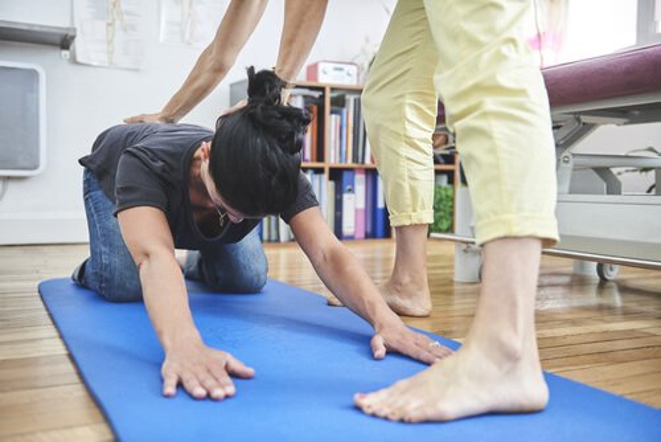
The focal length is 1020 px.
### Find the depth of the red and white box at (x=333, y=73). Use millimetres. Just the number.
4285

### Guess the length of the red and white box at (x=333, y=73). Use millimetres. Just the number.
219

